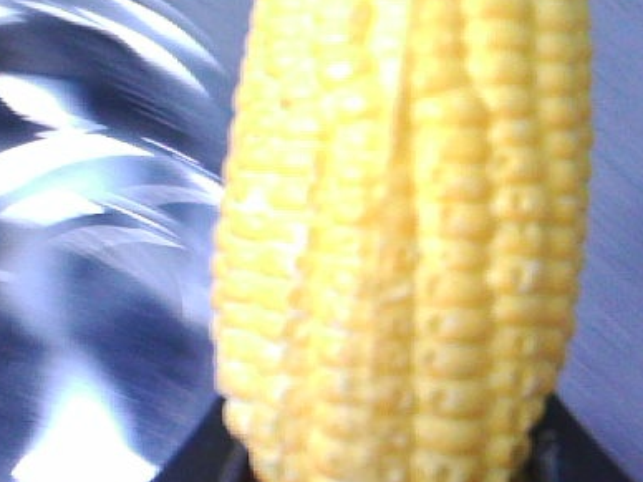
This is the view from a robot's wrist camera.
How far must the fingertips go to be at the yellow corn near 411,201 in mm?
50
